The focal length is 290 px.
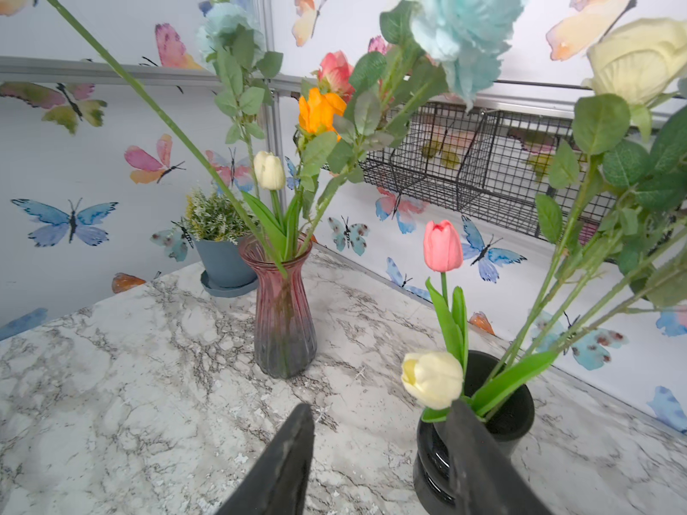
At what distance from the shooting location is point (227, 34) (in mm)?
420

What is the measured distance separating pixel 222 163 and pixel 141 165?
178 mm

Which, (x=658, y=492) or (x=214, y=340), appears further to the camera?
(x=214, y=340)

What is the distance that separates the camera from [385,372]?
0.503 metres

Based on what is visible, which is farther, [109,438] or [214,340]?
[214,340]

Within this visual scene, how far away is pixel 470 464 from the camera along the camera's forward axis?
71 mm

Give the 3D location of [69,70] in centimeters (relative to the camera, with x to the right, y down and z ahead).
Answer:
(-44.3, -28.6, 52.0)

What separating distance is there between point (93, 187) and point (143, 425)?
18.00 inches

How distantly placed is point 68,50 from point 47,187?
0.226 m

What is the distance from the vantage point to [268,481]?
6.7 cm

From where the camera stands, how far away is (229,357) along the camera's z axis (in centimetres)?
53.1

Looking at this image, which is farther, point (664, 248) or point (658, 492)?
point (658, 492)

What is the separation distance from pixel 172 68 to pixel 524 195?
0.722 meters

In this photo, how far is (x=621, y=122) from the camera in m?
0.204

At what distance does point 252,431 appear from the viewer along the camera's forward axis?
16.77 inches

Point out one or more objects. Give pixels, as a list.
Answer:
- long bare stem (168, 120)

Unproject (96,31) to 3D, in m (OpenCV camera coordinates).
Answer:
(-0.433, -0.374, 0.559)

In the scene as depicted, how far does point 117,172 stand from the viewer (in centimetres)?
65.2
